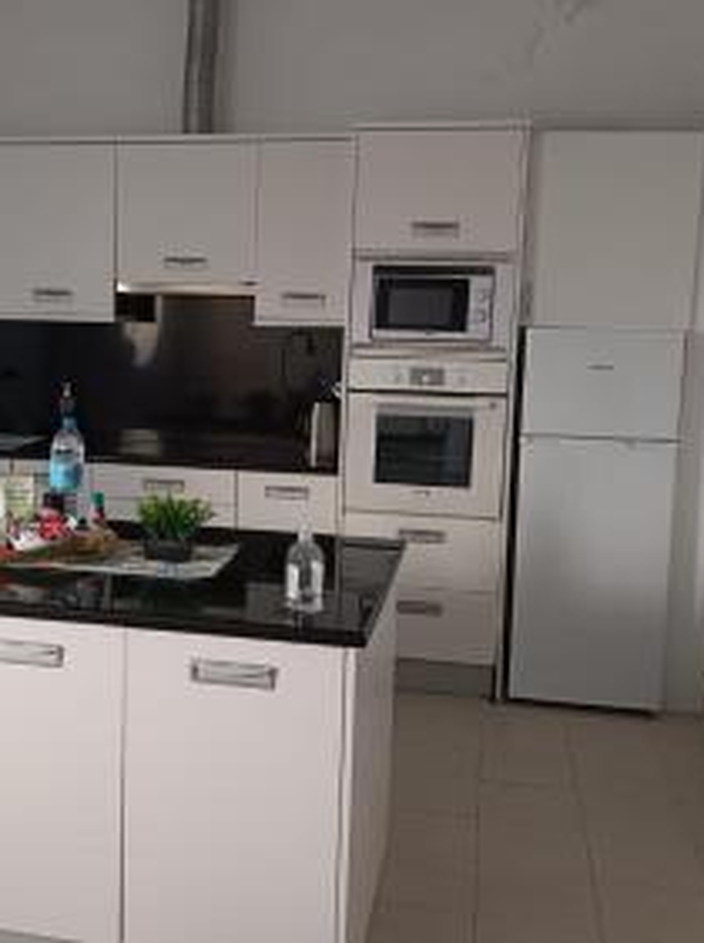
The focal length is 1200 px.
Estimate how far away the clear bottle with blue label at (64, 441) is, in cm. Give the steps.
Endpoints: (69, 382), (69, 515)
Real span ≈ 33.5 cm
Apparent span = 515 - 382 = 133 px
Depth = focal length * real span / apparent span = 1200 * 33.5 / 133 = 302.3 cm
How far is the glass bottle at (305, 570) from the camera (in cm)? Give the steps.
Endpoints: (306, 528), (303, 611)
Real span ≈ 16.4 cm
Apparent span = sqrt((306 - 303)^2 + (611 - 528)^2) = 83 px
Depth = focal length * real span / apparent span = 1200 * 16.4 / 83 = 237.1 cm
